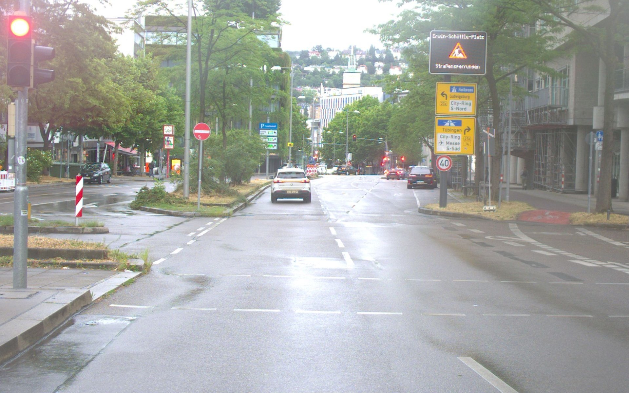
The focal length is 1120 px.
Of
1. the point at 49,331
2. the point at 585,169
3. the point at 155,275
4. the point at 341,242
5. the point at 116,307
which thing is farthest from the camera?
the point at 585,169

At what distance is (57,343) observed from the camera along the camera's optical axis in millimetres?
10324

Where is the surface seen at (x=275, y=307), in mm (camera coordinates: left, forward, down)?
(431, 12917, 1314)

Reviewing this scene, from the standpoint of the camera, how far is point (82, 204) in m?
27.3

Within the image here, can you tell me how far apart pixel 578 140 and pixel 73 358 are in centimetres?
6697

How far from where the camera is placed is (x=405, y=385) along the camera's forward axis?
8.29m

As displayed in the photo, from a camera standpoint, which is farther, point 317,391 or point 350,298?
point 350,298

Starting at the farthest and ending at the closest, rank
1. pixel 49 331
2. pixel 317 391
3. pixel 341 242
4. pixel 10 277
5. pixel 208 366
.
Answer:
pixel 341 242 > pixel 10 277 > pixel 49 331 > pixel 208 366 > pixel 317 391

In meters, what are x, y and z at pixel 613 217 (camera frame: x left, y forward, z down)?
(-9.24, 34.46, 0.76)

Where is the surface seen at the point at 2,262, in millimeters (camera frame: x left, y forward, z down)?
(4618, 16727, 1037)

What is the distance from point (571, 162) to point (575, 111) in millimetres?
3731

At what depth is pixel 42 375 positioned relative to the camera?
8.57 m

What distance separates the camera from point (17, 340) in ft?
30.4

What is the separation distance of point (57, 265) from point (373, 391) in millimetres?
9595

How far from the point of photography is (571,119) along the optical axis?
229 ft

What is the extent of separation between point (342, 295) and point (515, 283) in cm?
326

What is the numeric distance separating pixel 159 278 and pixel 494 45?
27209 millimetres

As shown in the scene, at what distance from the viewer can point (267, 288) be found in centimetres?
1512

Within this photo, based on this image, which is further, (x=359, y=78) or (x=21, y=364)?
(x=359, y=78)

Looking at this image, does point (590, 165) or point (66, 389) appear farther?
point (590, 165)

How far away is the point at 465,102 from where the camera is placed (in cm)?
4165

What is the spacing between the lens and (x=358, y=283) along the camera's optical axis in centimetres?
1602

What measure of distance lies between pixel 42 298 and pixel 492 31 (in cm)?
3368
